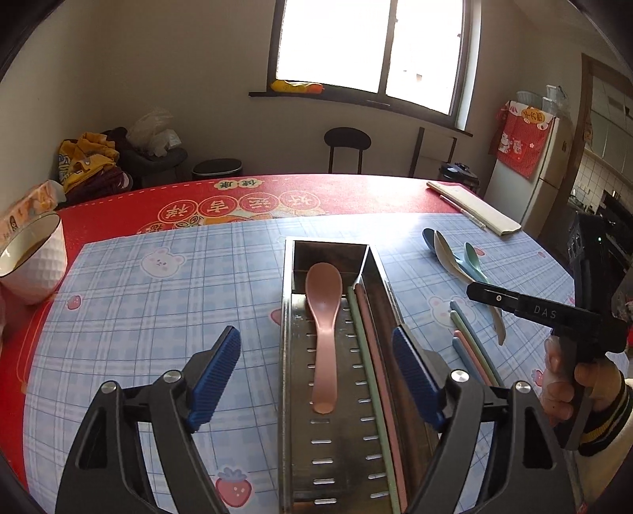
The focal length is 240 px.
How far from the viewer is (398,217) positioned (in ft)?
1.38

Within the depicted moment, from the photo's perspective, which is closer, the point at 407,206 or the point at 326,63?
the point at 407,206

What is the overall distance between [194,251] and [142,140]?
2.696 ft

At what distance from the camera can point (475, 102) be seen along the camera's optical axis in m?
1.21

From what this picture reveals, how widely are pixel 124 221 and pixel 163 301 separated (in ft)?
0.78

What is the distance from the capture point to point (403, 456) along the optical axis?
12.5 cm

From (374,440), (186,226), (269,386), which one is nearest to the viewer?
(374,440)

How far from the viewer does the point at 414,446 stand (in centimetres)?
12.1

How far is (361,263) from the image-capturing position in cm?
27.1

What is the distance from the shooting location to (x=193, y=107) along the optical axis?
2.832 ft

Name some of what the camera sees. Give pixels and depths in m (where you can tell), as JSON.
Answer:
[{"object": "green chopstick", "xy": [370, 380], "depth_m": 0.177}, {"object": "pink spoon", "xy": [323, 336], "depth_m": 0.189}, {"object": "white bowl", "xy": [36, 265]}, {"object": "metal utensil tray", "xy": [288, 356], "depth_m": 0.149}]

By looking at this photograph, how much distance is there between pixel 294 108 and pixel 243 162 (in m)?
0.38

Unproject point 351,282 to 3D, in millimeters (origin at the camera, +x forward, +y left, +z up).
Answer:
(267, -40, -22)

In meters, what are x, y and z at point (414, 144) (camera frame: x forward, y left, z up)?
(1.345, -0.641, 0.760)

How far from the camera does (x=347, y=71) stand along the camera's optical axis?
1078 mm

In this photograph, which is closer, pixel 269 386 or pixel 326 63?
pixel 269 386

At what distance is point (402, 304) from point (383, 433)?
0.14 m

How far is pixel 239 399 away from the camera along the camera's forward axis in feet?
0.51
